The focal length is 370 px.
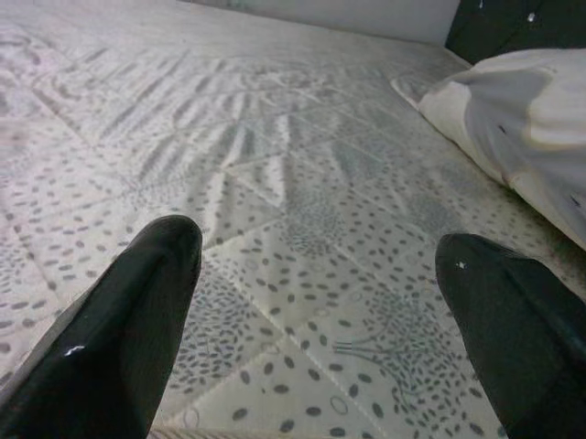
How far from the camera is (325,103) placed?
0.65 meters

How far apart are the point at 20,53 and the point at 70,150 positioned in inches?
13.78

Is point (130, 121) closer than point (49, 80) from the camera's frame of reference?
Yes

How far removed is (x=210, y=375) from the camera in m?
0.22

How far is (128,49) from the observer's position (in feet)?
2.29

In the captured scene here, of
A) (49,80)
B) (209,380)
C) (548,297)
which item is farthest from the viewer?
(49,80)

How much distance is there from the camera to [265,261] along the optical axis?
0.30 meters

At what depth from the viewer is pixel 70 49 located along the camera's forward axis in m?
0.65

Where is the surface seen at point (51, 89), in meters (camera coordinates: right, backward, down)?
(-0.333, -0.505, -0.179)

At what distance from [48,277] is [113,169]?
0.486ft

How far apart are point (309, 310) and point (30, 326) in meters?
0.18

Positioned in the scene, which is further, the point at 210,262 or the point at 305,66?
the point at 305,66

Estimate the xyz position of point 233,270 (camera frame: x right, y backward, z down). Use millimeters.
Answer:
(-49, -290, 39)

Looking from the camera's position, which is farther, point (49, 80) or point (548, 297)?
point (49, 80)

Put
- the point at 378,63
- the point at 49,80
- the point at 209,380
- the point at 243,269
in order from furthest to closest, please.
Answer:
the point at 378,63
the point at 49,80
the point at 243,269
the point at 209,380

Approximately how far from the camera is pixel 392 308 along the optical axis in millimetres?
287

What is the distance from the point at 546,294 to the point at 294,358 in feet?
0.63

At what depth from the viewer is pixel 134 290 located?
66 millimetres

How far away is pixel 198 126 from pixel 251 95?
0.16m

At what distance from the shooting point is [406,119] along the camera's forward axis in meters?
0.66

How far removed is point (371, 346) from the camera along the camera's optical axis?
0.837 feet

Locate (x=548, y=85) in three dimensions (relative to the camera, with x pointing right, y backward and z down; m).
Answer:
(0.296, -0.439, -0.160)

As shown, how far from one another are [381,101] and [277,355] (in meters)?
0.59
